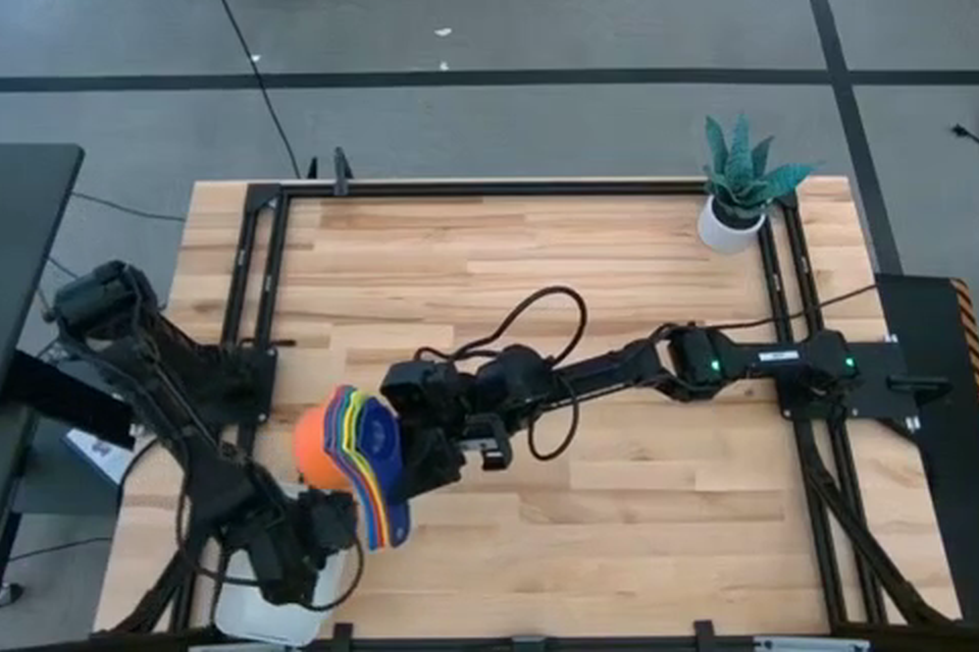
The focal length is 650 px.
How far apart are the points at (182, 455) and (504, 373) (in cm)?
34.3
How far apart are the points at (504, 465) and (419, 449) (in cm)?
8.1
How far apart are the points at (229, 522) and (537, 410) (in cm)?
35.8
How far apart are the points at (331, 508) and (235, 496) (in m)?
0.149
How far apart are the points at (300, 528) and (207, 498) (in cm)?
14.8
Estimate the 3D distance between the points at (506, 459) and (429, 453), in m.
0.075
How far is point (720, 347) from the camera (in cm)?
79.6
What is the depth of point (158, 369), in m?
0.665
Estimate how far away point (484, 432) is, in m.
0.619
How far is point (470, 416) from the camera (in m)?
0.603
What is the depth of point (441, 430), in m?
0.607
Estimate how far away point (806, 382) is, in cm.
91.9
